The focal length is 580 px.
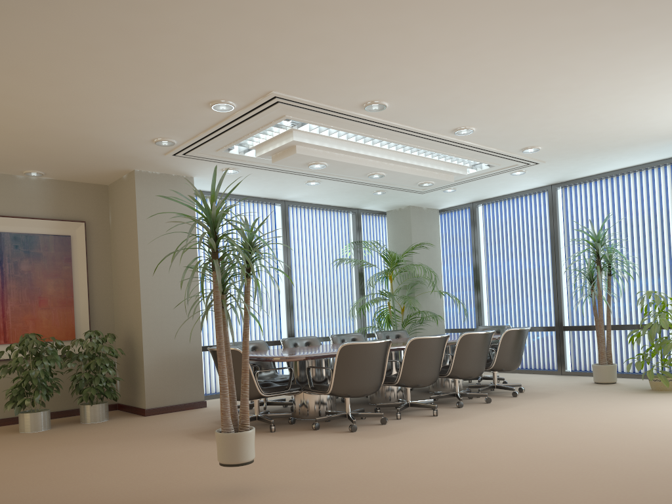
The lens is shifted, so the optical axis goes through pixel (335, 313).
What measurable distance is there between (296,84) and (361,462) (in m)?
3.10

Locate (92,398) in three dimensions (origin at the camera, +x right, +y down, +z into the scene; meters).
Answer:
(-2.85, 1.00, 6.78)

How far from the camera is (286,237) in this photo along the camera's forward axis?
940cm

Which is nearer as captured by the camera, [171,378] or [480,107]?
[480,107]

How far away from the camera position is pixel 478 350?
658cm

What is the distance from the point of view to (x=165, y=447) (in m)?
5.19

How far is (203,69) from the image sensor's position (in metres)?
4.45

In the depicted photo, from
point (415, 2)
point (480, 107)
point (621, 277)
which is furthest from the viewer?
point (621, 277)

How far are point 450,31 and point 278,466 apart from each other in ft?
11.0

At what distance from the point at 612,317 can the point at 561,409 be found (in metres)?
3.23

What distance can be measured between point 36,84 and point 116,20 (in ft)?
4.30

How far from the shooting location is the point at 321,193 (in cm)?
906

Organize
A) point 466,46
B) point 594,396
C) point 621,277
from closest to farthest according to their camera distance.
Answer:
point 466,46
point 594,396
point 621,277

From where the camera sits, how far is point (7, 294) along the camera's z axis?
6.97 m

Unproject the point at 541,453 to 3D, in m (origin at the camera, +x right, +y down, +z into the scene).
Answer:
(1.53, 1.04, 4.30)

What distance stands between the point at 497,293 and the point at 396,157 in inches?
164

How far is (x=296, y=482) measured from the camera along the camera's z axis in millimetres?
3878

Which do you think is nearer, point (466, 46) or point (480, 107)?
point (466, 46)

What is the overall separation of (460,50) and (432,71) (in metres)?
0.38

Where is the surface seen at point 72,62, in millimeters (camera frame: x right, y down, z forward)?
(-1916, -1829, 4209)

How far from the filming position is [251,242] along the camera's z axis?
373cm

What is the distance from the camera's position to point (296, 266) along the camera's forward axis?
31.6 ft

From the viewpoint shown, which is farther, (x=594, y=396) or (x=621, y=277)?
(x=621, y=277)
